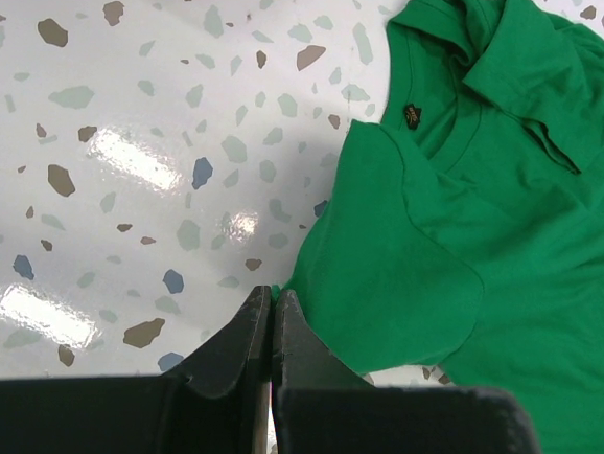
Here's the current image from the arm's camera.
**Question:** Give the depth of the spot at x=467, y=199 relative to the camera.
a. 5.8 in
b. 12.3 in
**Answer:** b

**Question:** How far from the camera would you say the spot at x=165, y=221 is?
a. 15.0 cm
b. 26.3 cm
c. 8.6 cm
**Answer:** b

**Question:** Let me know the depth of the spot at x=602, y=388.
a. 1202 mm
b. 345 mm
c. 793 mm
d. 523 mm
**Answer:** b

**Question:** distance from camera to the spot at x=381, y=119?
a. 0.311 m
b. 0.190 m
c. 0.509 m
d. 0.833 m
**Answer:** a

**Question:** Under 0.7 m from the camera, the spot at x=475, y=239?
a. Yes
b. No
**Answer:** a

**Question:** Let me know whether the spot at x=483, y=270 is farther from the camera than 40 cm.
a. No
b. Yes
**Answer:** a

